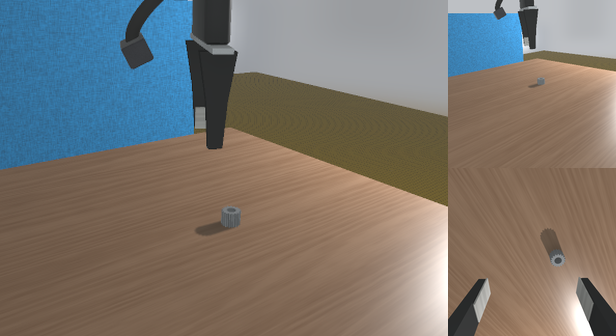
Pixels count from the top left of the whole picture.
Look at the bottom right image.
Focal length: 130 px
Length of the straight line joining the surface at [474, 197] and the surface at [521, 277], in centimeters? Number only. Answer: 16.6
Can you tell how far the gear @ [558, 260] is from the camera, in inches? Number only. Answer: 9.8
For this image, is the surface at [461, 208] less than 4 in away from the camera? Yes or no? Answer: No.
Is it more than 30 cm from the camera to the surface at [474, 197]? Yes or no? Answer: No.
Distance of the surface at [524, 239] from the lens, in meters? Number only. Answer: 0.237
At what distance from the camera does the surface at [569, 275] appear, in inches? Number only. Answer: 10.8
